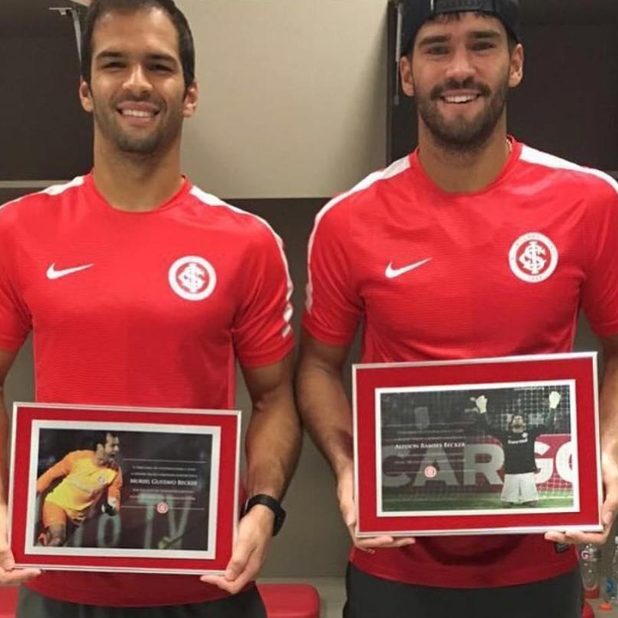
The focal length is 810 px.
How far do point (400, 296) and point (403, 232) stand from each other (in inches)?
4.3

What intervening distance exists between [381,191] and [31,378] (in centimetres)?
138

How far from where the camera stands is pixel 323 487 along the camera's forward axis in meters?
2.41

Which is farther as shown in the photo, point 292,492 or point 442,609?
point 292,492

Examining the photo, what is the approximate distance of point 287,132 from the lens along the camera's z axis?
196 cm

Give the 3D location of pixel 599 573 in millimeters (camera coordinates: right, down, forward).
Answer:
(836, 761, 2328)

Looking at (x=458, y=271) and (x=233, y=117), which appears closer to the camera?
(x=458, y=271)

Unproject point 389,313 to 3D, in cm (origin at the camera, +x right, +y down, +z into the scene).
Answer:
(13, 1, 133)

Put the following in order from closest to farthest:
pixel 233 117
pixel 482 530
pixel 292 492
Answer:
pixel 482 530 → pixel 233 117 → pixel 292 492

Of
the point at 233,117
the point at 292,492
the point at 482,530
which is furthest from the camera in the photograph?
the point at 292,492

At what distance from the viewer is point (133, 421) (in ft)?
3.96

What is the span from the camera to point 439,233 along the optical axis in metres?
1.33

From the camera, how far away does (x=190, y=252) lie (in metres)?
1.31

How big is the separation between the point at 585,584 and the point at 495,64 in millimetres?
1538

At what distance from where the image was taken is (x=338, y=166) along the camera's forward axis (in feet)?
6.49

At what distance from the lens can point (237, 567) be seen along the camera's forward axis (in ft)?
3.99

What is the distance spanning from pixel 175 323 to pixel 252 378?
212 mm

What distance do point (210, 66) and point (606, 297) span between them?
110 centimetres

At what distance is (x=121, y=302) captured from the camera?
127cm

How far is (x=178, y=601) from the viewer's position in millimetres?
1274

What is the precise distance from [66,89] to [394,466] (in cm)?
153

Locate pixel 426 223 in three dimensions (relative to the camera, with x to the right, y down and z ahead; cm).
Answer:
(19, -14, 134)

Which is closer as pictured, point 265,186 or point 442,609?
point 442,609
